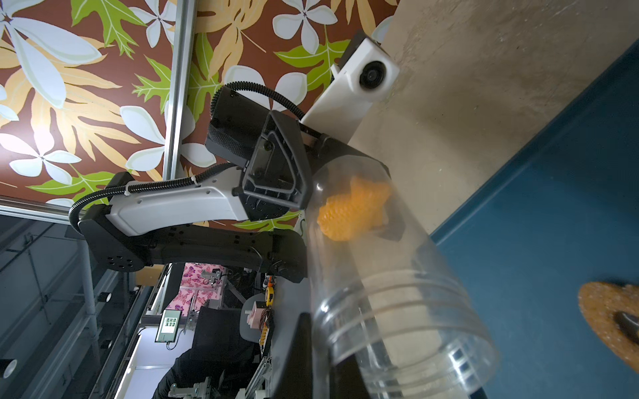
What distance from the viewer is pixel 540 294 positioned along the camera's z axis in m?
0.180

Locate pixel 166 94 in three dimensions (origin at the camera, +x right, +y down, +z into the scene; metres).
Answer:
(-0.359, -0.229, 0.530)

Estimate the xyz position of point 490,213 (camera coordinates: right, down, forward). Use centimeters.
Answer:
(17.4, 1.4, 22.7)

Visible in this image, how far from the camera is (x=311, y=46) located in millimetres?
543

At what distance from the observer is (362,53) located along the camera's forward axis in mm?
169

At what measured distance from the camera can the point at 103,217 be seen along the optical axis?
0.291 meters

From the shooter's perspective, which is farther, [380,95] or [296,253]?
[296,253]

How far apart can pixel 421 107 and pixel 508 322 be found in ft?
0.932

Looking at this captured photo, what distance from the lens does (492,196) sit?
0.227 meters

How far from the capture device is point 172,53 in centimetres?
49.2

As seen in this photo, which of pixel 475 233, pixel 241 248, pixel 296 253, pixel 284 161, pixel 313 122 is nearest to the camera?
pixel 284 161

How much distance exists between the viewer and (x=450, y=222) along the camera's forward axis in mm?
256

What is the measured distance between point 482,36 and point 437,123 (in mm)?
104

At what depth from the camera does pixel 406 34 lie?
431 millimetres

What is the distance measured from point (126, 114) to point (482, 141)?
0.714m

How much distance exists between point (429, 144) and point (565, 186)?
16.1 centimetres

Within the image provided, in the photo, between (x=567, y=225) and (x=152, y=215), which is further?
(x=152, y=215)

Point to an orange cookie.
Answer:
(353,210)
